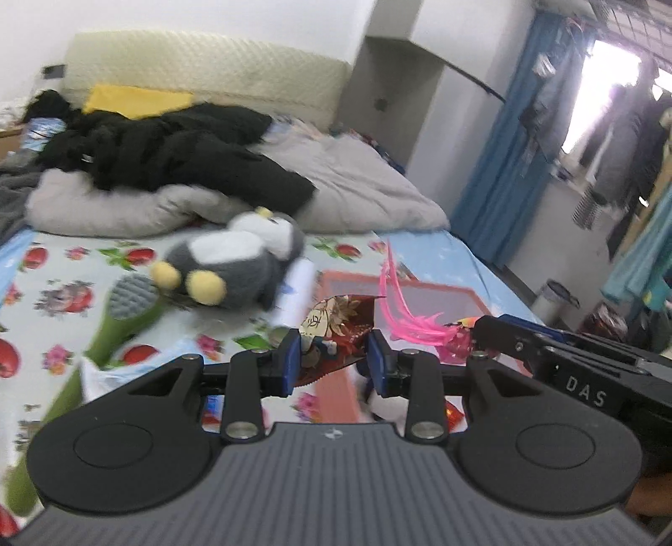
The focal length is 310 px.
- Depth reading at the spot at pixel column 515, row 468?
- 42 millimetres.
- The spot at pixel column 505, row 386 or the spot at pixel column 203, row 9: which one is farther away from the camera?
- The spot at pixel column 203, row 9.
- Compute the depth of the spot at pixel column 227, row 484 in camera coordinates.
- 43 millimetres.
- What distance separates the spot at pixel column 382, row 114 from the camera?
- 2166 millimetres.
- Which has the larger distance to the camera, the spot at pixel column 482, row 56 or the spot at pixel column 216, row 203?
- The spot at pixel column 482, row 56.
- Could you tell me how far apart the spot at pixel column 227, row 484 and the spot at pixel column 216, row 203 really are?
- 679 millimetres.
- Can you estimate how far the spot at pixel column 505, row 386 is from the spot at pixel column 515, row 468?
- 39 millimetres.
